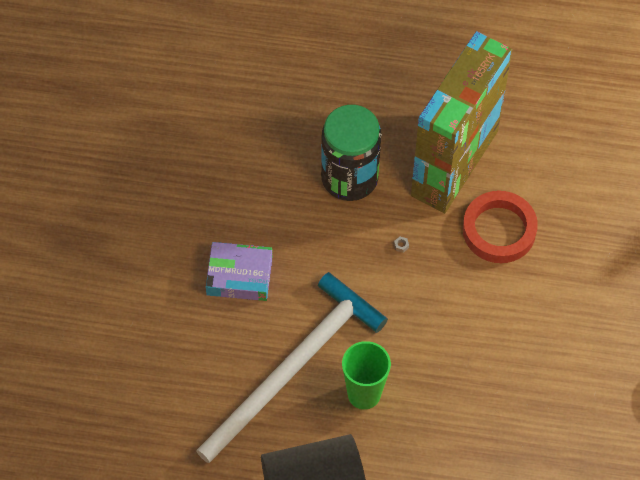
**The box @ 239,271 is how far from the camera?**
Estimated at 2.69 m.

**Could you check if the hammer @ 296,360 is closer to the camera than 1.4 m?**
Nope

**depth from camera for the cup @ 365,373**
The camera is 2.62 m from the cup @ 365,373.

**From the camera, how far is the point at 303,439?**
The camera is 2.60 m from the point at 303,439.

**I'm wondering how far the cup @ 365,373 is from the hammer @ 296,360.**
~0.10 m

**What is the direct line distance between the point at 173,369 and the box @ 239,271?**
Somewhere around 0.17 m.

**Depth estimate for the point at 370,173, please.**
The camera is 2.72 m from the point at 370,173.

